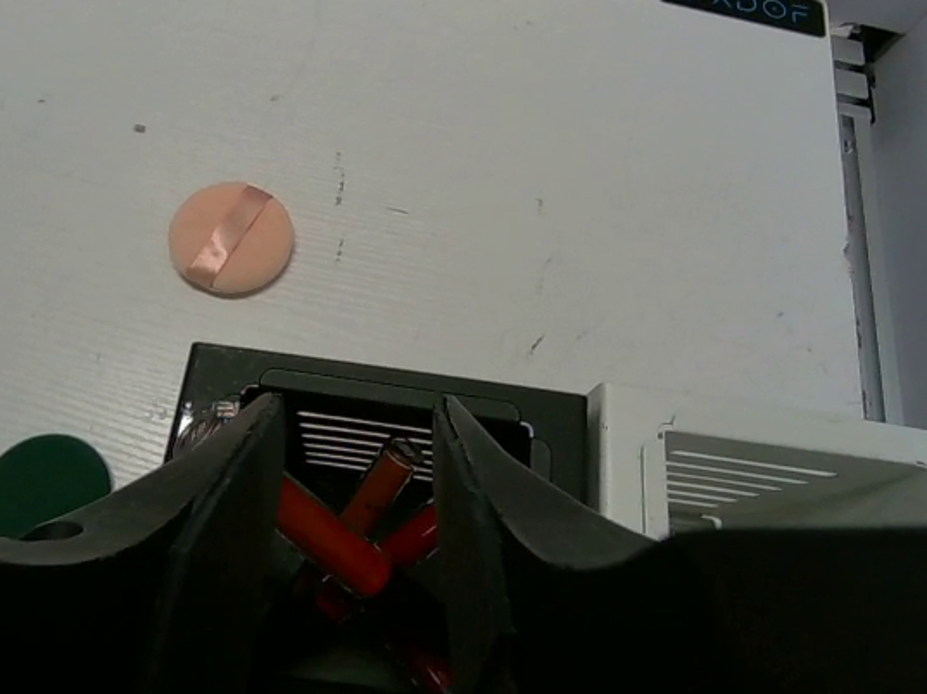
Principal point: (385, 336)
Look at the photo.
If the camera's axes are x right, y down, z forward, what are the coordinates of the peach-pink disc relative to the camera, in mm? -> (-60, -38, 322)
Give the red tube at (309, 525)'s location relative to the fingertip point as (x, y, z) in mm; axes follow the camera with x right, y down, z forward. -> (-13, 31, 21)
